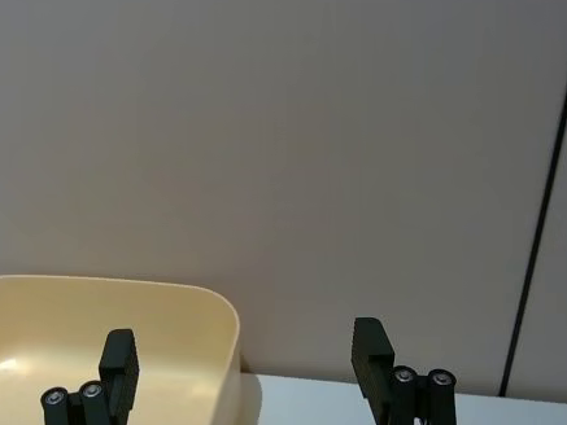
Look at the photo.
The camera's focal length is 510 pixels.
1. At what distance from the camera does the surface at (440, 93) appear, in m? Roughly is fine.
0.27 m.
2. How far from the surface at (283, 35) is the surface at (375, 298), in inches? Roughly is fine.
7 in.
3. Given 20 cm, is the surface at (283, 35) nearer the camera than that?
No.
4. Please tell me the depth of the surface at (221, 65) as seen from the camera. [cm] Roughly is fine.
28 cm.
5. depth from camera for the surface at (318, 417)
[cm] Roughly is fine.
36 cm.
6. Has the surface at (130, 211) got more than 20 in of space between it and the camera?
No.
